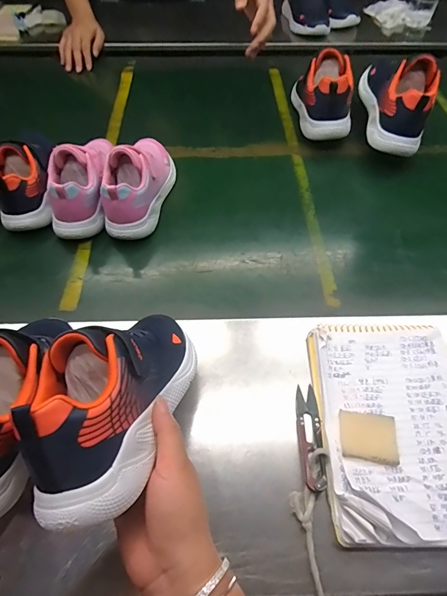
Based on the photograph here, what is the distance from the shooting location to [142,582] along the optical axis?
0.235 meters

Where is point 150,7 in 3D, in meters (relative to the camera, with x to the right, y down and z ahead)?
(-0.205, -0.817, 1.029)

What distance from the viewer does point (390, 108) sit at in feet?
1.917

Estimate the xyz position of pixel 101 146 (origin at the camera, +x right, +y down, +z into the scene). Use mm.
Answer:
(-204, -255, 613)

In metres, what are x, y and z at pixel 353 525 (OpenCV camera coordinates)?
(0.112, 0.195, 0.314)

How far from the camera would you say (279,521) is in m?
0.328

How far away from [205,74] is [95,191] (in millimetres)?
645

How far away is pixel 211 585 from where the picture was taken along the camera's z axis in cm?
22.6

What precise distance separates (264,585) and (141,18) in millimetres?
1298

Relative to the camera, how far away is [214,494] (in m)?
0.337

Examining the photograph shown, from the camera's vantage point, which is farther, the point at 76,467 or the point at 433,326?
the point at 433,326

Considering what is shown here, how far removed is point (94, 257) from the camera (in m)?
0.543

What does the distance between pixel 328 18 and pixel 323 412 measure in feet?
3.032

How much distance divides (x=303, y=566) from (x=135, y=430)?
19.2cm

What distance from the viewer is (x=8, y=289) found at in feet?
1.879

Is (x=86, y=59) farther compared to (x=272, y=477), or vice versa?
(x=86, y=59)

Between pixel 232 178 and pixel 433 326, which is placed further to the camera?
pixel 232 178

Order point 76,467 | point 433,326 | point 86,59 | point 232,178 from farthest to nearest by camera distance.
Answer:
point 86,59, point 232,178, point 433,326, point 76,467

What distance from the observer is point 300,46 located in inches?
35.30

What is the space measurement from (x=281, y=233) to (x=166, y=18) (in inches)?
36.59

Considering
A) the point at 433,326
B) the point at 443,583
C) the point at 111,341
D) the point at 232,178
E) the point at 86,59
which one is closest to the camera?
the point at 111,341

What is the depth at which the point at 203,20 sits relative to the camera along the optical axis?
1.117 meters

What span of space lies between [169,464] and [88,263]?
1.186 feet
